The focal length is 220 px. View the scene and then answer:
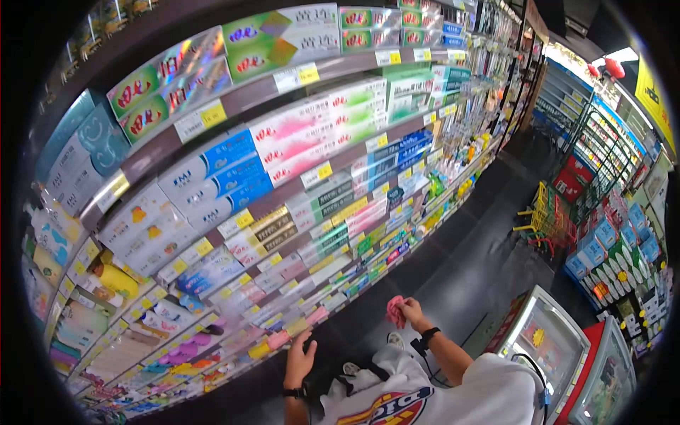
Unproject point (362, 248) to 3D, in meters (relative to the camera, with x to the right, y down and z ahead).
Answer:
(0.061, 0.163, 1.143)

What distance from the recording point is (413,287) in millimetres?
1767

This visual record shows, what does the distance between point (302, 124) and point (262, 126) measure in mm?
86

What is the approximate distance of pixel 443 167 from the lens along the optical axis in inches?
57.46

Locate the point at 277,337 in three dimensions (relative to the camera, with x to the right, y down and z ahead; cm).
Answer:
(-48.4, 78.6, 121.6)

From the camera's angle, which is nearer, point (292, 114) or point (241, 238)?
point (292, 114)

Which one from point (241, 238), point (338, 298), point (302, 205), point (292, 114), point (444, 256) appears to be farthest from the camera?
point (444, 256)

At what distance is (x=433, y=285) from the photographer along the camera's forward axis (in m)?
1.857

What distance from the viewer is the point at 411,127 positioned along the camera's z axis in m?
0.677

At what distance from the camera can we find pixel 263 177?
428 mm

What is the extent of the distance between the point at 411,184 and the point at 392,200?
0.138m

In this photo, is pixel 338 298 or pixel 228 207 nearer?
pixel 228 207

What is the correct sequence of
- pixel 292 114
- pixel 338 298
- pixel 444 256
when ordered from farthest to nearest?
pixel 444 256 → pixel 338 298 → pixel 292 114

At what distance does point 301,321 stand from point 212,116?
131.5cm

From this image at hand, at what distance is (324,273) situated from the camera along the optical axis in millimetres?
1030

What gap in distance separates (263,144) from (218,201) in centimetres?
14.8

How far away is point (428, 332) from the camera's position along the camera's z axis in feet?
1.902

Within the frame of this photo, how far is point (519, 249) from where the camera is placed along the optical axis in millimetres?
1816

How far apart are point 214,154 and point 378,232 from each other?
3.115ft

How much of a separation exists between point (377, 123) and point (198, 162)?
0.461 m

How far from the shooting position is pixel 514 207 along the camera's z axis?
2.083 metres

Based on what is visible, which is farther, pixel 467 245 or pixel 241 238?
pixel 467 245

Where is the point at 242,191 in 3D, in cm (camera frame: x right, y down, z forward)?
(-22.7, -5.4, 41.4)
